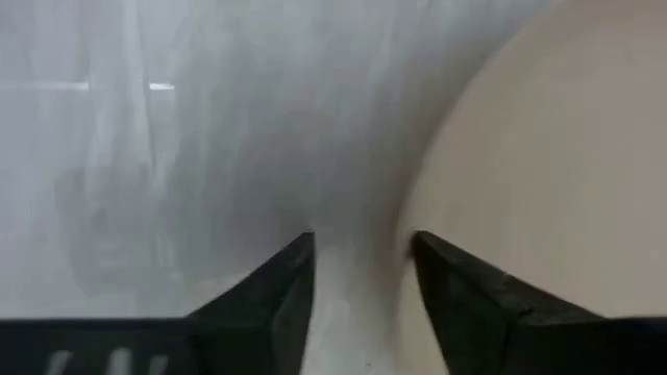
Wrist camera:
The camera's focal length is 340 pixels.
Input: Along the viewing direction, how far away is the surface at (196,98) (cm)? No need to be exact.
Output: 9 centimeters.
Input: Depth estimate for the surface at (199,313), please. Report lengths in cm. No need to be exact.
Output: 6 centimeters.
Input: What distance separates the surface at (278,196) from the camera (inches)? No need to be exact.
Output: 4 inches.
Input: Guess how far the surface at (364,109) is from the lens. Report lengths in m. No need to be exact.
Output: 0.11 meters.
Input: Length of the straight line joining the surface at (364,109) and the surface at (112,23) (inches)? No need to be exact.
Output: 3 inches.
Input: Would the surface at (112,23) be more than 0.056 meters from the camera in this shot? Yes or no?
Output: Yes.
